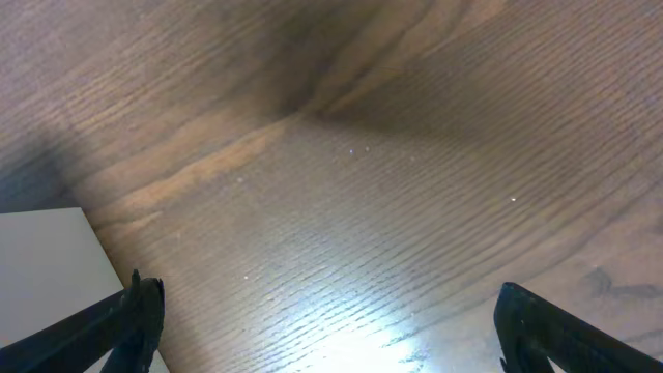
Query: At what distance from the camera does the spot at [343, 111] appear?
Result: Depth: 23.4 cm.
Query: At what distance from the camera does the spot at [598, 21] appear?
Result: Depth: 22.1 cm.
Query: At what distance from the camera does the spot at [248, 112] appear?
Result: Depth: 23.9 cm.
Query: At what distance from the camera does the spot at [201, 258] appear?
Result: Depth: 24.1 cm.
